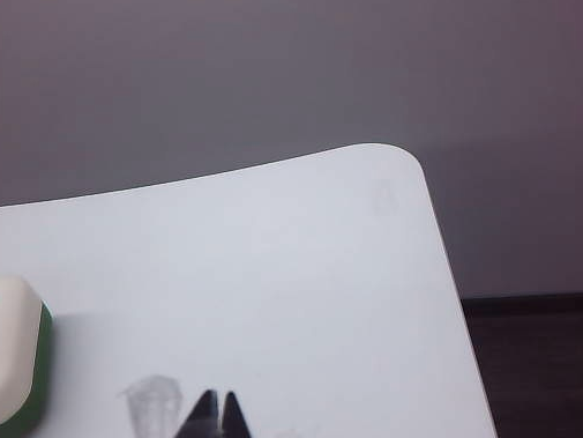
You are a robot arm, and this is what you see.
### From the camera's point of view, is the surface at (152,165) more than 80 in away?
Nope

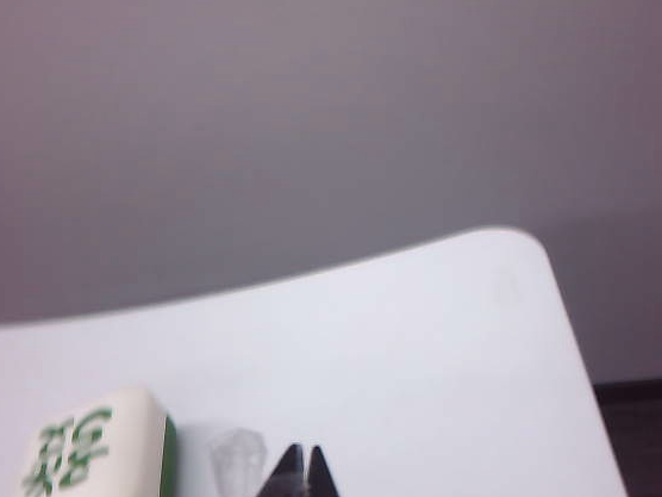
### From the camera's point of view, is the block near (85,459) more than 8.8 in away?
Yep

